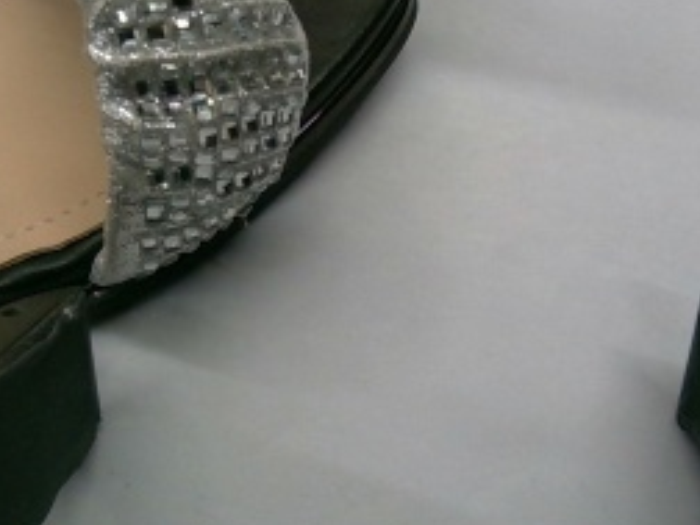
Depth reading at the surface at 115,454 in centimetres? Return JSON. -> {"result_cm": 9.5}
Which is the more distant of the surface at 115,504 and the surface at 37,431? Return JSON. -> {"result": "surface at 115,504"}
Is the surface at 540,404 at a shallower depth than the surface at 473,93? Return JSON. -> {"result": true}
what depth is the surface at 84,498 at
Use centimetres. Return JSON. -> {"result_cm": 9.0}
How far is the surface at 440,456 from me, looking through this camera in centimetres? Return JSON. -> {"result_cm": 9.7}
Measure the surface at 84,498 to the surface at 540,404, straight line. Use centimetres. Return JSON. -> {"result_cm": 7.5}
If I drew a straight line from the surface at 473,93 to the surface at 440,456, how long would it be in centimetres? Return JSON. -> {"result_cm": 8.2}
